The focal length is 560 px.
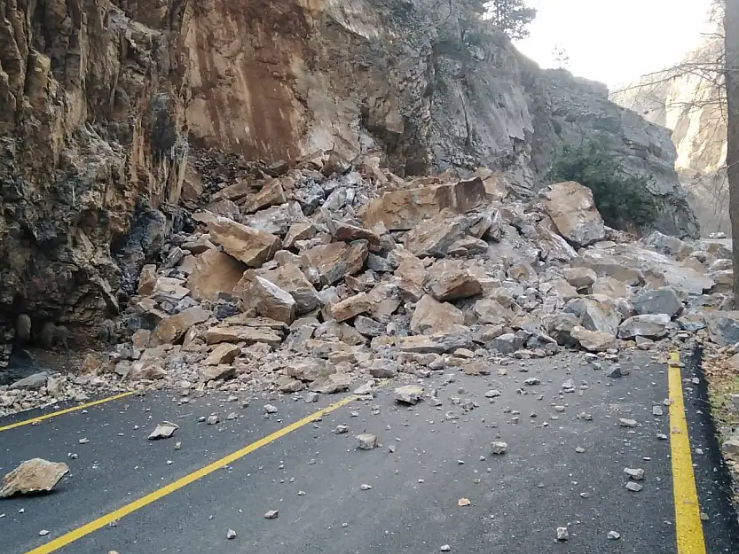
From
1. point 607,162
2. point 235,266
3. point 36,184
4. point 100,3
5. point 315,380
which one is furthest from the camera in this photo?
point 607,162

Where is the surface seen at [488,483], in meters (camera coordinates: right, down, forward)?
(0.81, 1.41, 3.86)

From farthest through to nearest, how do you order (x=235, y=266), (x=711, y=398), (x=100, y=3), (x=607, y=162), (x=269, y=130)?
1. (x=607, y=162)
2. (x=269, y=130)
3. (x=235, y=266)
4. (x=100, y=3)
5. (x=711, y=398)

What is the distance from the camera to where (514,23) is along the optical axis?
101ft

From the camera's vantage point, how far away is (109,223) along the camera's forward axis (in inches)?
420

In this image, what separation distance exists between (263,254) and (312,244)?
1.23 m

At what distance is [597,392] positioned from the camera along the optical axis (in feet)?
20.0

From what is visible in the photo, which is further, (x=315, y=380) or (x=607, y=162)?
(x=607, y=162)

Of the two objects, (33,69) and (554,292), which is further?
(554,292)

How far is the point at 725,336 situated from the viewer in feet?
27.7

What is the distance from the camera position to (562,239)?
15.3 m

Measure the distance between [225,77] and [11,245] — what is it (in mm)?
11849

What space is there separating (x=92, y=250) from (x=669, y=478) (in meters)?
9.72

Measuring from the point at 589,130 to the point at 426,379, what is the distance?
109 ft

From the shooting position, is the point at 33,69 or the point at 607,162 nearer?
the point at 33,69

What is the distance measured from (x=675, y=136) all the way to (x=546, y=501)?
68.9 metres

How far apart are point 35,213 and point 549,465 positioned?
831cm

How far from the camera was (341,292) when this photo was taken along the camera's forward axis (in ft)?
37.4

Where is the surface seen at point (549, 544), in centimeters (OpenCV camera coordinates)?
(96, 143, 302)

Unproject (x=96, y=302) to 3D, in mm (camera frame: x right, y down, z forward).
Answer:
(-4977, 469, 10107)

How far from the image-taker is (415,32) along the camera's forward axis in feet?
74.3

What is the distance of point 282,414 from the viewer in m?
5.97

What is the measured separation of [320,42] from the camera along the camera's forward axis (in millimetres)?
19695
